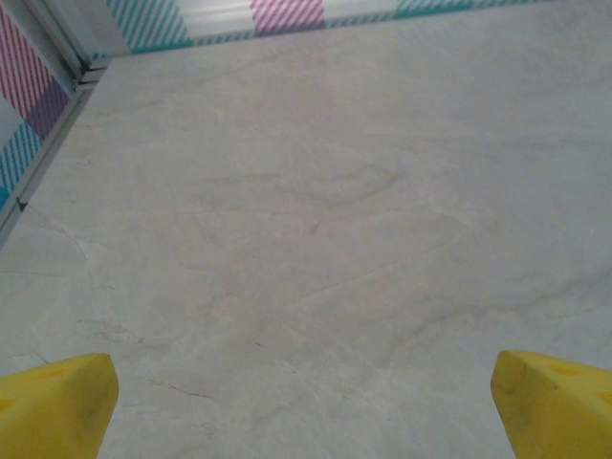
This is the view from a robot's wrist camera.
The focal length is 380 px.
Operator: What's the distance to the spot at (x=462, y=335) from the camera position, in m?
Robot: It's roughly 0.210 meters from the lens.
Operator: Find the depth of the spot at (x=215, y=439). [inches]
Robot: Around 7.8 inches.
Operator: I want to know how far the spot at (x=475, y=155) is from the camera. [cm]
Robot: About 28.7 centimeters.
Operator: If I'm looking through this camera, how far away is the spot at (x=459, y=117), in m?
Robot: That's 0.315 meters.
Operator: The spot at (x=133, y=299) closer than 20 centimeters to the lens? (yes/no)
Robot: No
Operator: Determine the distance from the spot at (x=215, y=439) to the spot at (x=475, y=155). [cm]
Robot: Roughly 26.2 centimeters.
